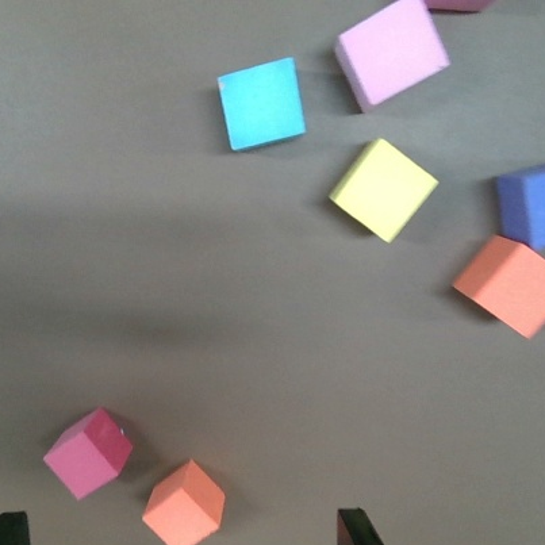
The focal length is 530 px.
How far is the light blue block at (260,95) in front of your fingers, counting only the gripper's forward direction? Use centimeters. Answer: The light blue block at (260,95) is 28.4 cm ahead.
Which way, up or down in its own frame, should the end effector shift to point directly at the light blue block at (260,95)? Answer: In the gripper's own frame, the vertical direction toward the light blue block at (260,95) is up.
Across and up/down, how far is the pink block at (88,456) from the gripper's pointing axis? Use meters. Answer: To center the pink block at (88,456) on the tool axis, the gripper moves 0.120 m left and 0.116 m down.
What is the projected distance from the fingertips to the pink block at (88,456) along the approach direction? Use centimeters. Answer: About 36.4 cm, forward only.
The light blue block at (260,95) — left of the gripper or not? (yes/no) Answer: no
